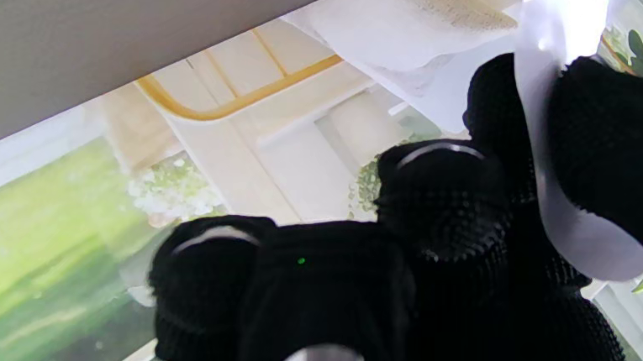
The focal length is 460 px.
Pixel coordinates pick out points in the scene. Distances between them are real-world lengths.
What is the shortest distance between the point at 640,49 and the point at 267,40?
0.483 m

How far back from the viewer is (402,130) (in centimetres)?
48.5

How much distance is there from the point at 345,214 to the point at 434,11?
27.0 centimetres

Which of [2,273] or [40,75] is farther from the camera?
[2,273]

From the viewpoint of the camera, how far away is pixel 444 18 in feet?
1.732

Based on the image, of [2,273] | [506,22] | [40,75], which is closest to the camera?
[40,75]

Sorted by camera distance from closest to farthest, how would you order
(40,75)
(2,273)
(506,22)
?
(40,75)
(2,273)
(506,22)

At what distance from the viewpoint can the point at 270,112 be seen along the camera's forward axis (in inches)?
18.90

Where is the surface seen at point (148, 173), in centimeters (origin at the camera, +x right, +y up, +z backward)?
(-15.1, 0.8, -45.5)

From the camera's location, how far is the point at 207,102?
18.72 inches

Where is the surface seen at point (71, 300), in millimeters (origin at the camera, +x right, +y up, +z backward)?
(-198, -96, -429)

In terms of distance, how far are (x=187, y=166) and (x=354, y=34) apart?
223mm

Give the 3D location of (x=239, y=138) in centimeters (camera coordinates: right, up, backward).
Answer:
(-7.7, 4.2, -47.1)

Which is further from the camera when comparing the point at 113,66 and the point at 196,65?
the point at 196,65

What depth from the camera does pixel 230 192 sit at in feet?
1.506

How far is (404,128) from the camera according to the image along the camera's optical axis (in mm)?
485

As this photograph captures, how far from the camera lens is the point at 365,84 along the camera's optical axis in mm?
496

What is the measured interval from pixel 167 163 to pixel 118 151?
41mm

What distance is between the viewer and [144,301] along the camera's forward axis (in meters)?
0.433

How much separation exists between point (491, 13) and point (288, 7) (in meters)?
0.249

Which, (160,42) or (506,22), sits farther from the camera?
(506,22)

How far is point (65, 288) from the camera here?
430mm

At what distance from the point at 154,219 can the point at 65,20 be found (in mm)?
187
